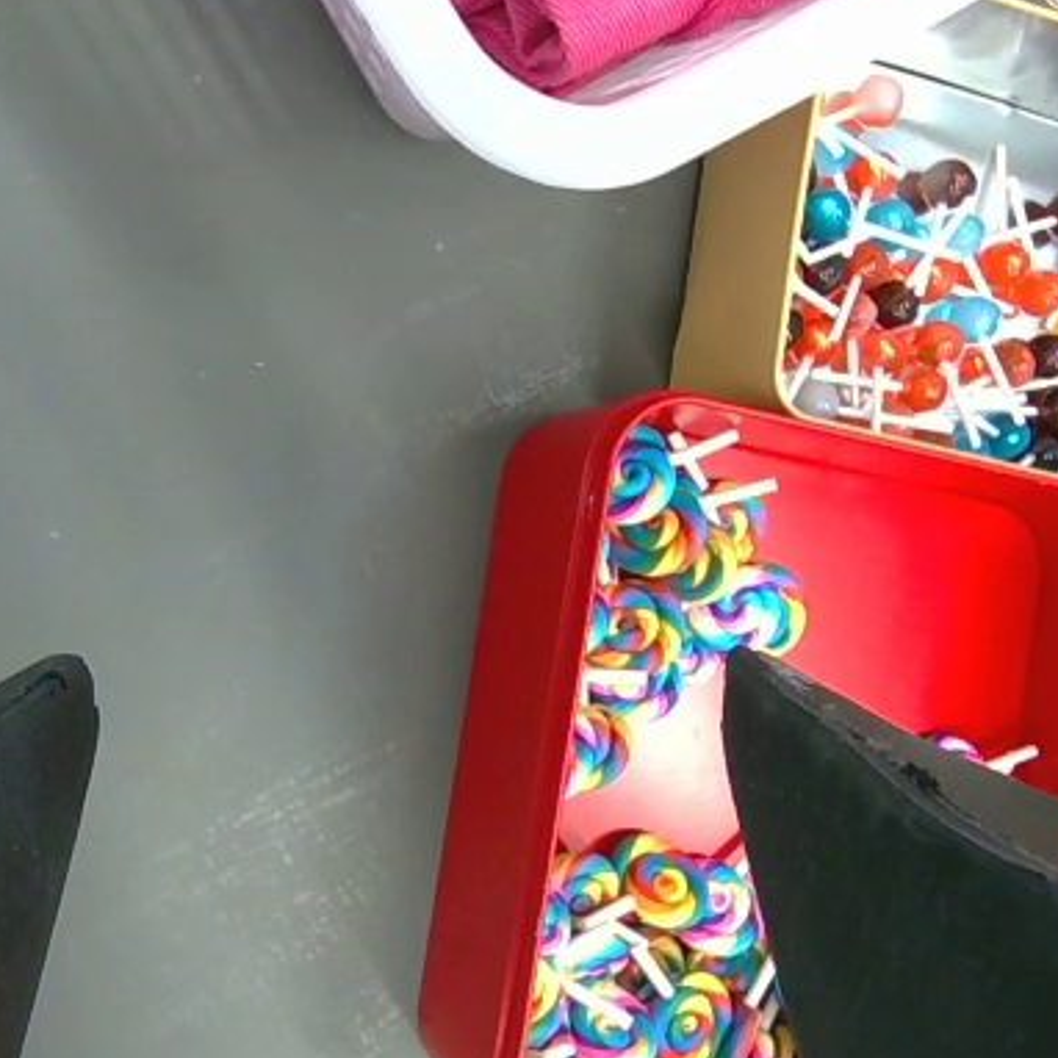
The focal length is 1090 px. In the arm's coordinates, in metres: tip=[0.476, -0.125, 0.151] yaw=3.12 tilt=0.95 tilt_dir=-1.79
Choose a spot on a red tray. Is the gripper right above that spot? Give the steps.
Red tray: pixel (987, 602)
Spot straight below the gripper: (273, 642)
Offset right in the picture: about 0.221 m
Offset up in the picture: about 0.010 m
Picture right, in the arm's axes = (cos(yaw), sin(yaw)) = (cos(3.12), sin(3.12)) = (-1.000, 0.022)
Picture up, in the arm's axes = (-sin(yaw), cos(yaw)) = (-0.022, -1.000)
Move = offset right * picture right + offset up * picture up = 0.221 * (-1.000, 0.022) + 0.010 * (-0.022, -1.000) = (-0.221, -0.005) m
New position = tip + move = (0.476, -0.125) + (-0.221, -0.005) = (0.255, -0.130) m
Length of the move = sqrt((-0.221)^2 + (-0.005)^2) = 0.221 m
Lined up (within 0.02 m)? 0.221 >= 0.02, so no
